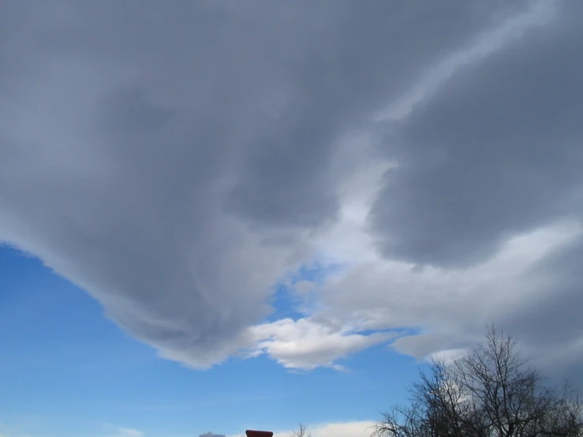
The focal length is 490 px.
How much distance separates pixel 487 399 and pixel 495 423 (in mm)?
1901

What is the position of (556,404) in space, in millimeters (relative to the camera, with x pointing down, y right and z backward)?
(12352, 17624, -32406)

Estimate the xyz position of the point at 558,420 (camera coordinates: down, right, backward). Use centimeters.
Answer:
(1387, 1840, -3353)

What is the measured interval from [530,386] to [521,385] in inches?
29.0

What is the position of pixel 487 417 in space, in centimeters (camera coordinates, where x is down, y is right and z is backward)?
(1324, 1306, -3241)

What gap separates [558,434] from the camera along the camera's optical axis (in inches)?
1176

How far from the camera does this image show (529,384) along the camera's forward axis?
32.8 m

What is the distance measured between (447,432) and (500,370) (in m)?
5.84

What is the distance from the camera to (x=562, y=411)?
33.5 m

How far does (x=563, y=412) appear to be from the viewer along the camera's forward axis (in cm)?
3366

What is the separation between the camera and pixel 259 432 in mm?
17328

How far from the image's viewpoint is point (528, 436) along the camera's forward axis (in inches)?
1187

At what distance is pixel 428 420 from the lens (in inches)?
1391

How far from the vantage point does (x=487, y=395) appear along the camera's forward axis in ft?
110

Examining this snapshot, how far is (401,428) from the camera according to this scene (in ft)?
128
